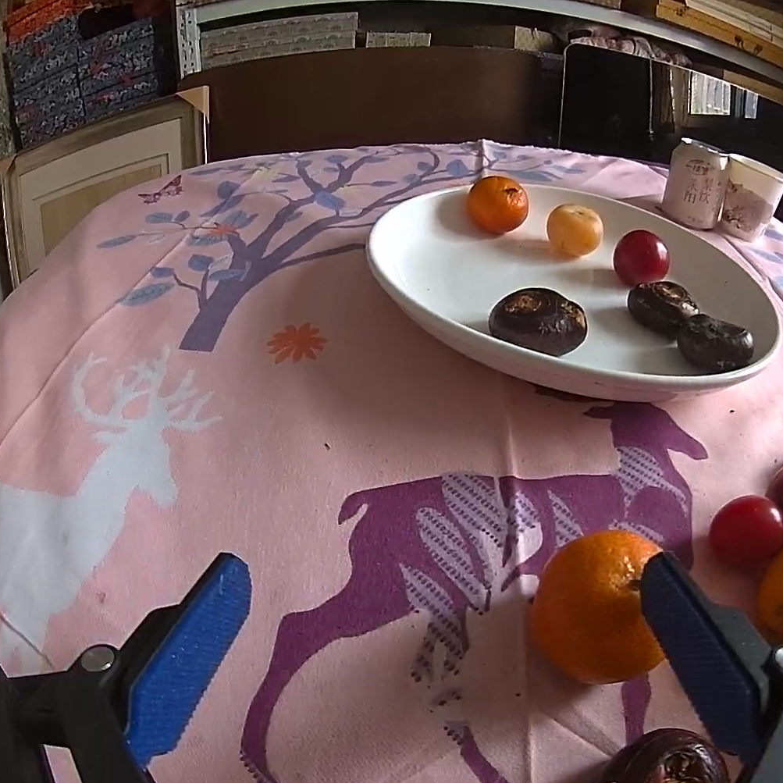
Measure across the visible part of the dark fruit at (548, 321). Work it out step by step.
Actual size ≈ 4.6 cm
Opposite edges: (495, 305), (587, 333)
Size in pixels = √((587 − 495)² + (333 − 305)²) = 96 px
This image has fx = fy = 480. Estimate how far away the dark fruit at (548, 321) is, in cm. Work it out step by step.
Distance from the camera = focal length × actual size / size in pixels = 480 × 4.6 / 96 = 23.0 cm
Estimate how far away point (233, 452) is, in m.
0.19
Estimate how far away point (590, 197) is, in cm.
35.3
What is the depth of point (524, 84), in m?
0.95
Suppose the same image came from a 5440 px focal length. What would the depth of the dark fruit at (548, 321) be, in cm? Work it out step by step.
Distance from the camera = focal length × actual size / size in pixels = 5440 × 4.6 / 96 = 260.7 cm
